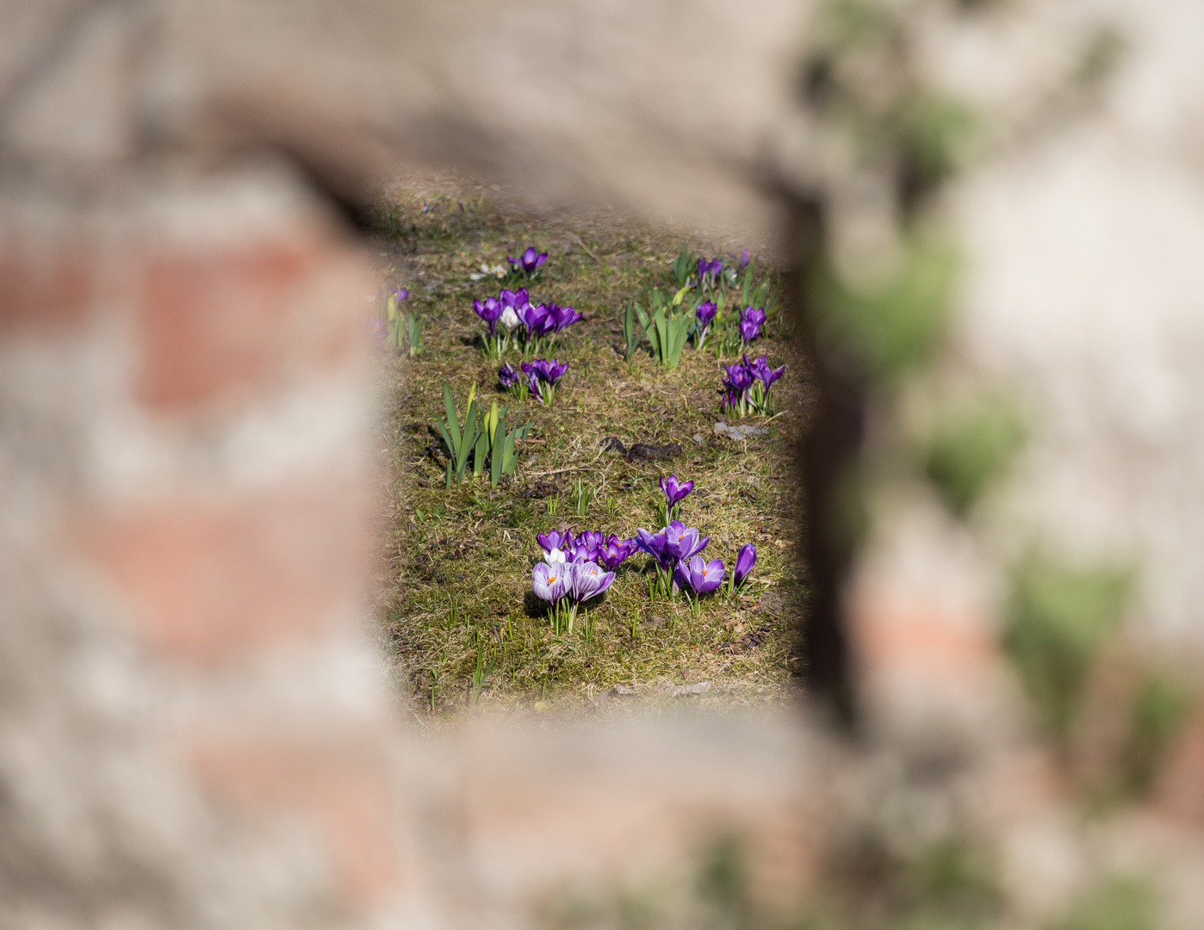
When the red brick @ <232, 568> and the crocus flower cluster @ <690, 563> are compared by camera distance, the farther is the crocus flower cluster.
